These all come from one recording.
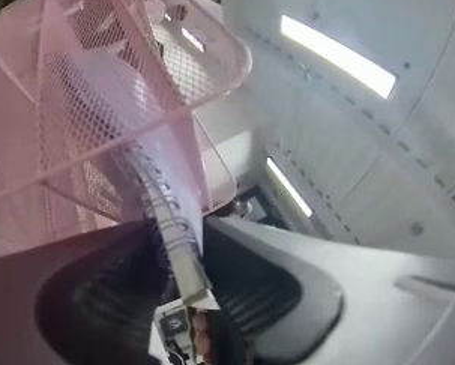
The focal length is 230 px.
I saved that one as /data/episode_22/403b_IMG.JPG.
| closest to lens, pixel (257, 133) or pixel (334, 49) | pixel (334, 49) |
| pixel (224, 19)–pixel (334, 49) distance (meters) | 2.08 |
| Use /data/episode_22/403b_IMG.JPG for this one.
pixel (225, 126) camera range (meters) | 3.79 |
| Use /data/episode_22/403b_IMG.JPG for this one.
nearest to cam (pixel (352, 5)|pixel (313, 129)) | pixel (352, 5) |
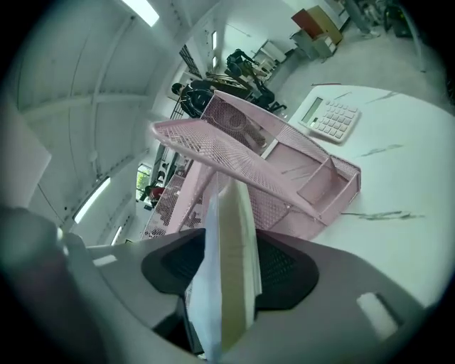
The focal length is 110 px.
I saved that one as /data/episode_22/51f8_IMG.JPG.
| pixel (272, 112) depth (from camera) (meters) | 1.90 |
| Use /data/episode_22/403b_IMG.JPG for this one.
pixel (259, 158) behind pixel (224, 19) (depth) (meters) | 1.98 |
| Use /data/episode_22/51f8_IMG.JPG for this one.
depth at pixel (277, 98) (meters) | 2.08 |
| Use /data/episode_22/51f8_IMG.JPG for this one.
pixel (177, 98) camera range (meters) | 6.49 |
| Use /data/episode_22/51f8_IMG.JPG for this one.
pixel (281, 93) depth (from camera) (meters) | 1.99 |
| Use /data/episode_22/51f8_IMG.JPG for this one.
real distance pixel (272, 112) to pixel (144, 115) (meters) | 3.13 |
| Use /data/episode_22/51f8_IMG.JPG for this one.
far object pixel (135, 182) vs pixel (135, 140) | pixel (135, 182) |
